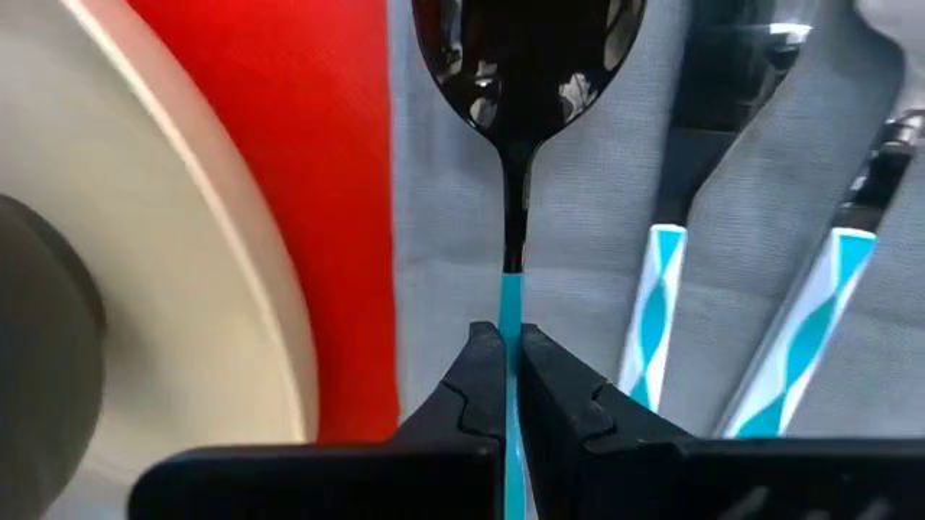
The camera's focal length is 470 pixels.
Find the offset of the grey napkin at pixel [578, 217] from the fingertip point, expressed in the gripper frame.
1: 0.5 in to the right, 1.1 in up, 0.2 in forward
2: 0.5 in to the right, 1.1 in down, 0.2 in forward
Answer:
1
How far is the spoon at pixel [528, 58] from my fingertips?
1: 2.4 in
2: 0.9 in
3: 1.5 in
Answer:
1
